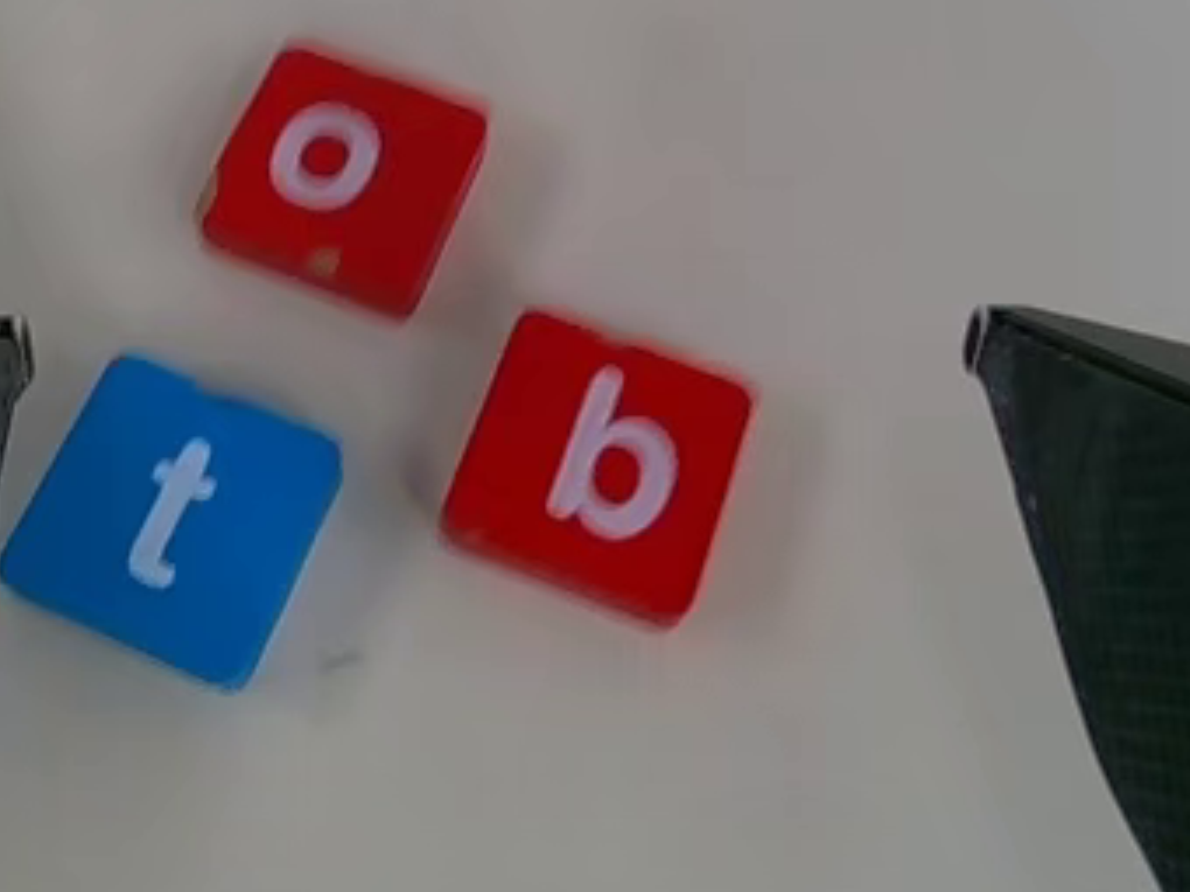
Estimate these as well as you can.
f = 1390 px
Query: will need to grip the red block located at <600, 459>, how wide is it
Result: I'd put it at 1.2 inches.
